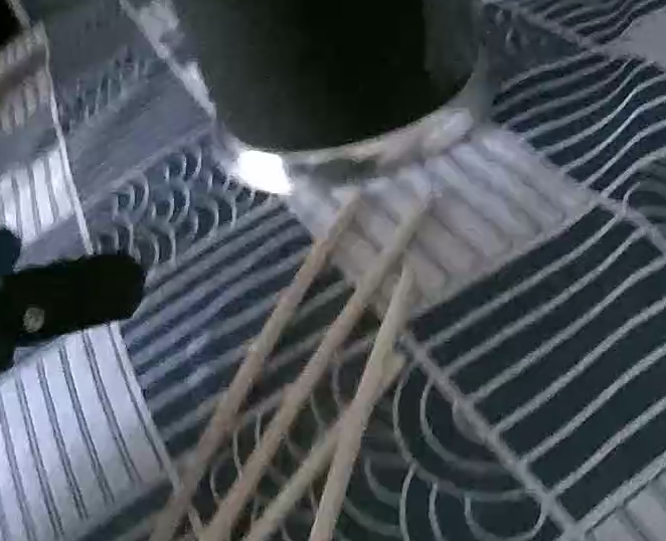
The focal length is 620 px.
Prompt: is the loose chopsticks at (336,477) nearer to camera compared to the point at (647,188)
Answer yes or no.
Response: yes

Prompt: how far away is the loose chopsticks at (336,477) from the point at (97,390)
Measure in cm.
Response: approx 9.0 cm

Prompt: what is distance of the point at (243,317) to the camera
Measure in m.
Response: 0.188 m, roughly.

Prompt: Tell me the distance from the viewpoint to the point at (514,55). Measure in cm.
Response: Approximately 24.9 cm.

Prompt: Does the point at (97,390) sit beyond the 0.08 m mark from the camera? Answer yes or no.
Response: yes

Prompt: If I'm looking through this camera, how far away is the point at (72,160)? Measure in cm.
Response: About 29.6 cm from the camera.

